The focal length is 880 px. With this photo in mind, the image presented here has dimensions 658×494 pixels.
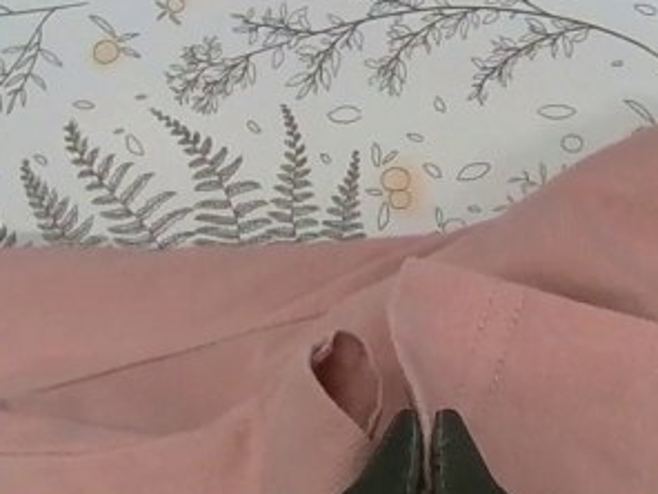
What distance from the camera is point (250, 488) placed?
195 millimetres

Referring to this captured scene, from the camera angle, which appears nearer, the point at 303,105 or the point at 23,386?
the point at 23,386

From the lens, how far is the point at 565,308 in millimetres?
188

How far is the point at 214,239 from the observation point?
285 millimetres

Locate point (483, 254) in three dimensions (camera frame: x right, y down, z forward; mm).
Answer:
(37, 2, 210)

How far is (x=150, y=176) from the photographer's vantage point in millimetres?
293

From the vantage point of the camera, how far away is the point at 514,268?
205mm

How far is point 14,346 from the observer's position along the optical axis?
0.275 metres

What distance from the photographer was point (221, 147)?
29.0 cm

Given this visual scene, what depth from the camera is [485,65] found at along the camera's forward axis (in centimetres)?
27.7

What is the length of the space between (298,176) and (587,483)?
0.142 metres

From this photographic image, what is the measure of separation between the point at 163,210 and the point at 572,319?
0.493 feet

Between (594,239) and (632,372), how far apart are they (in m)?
0.038

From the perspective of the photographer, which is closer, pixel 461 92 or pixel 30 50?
pixel 461 92

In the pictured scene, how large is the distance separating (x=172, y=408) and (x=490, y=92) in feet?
0.445

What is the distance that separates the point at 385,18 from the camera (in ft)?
0.938

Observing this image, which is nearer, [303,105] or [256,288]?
[256,288]

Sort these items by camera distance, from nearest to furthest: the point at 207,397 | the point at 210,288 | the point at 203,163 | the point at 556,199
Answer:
1. the point at 556,199
2. the point at 207,397
3. the point at 210,288
4. the point at 203,163

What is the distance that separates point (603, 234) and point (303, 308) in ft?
0.297

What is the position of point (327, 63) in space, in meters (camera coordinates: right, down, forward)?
(0.000, -0.058, 0.287)

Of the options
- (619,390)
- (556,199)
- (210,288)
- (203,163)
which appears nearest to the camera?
(619,390)

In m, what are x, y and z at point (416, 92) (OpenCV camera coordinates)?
(0.028, -0.049, 0.280)

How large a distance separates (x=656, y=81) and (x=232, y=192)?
0.138 metres
